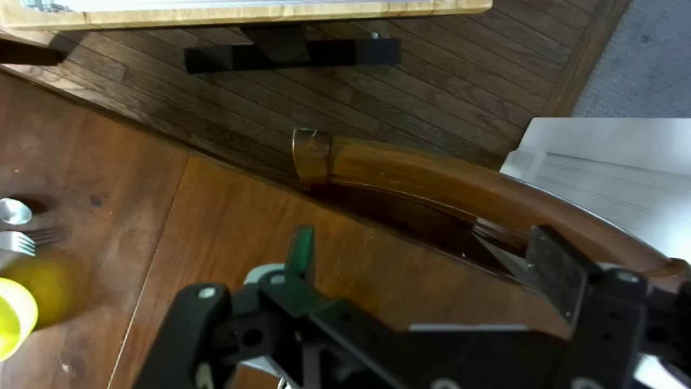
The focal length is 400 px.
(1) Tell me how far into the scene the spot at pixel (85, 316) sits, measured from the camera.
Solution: Approx. 23.1 inches
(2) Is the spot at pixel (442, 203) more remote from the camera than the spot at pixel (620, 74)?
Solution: No
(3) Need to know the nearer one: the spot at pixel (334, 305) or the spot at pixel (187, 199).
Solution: The spot at pixel (334, 305)
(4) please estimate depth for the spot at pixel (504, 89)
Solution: Approx. 52.1 inches
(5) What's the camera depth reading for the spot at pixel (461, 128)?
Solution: Approx. 52.8 inches
